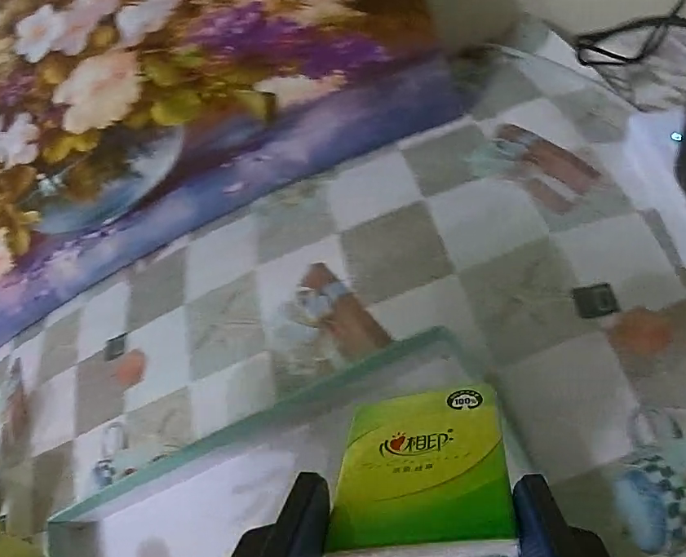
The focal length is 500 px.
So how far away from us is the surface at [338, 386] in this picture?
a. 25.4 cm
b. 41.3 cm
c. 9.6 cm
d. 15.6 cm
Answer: a
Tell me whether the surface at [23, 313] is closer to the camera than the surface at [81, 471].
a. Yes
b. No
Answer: b
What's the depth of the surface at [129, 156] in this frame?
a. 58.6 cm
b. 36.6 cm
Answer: b
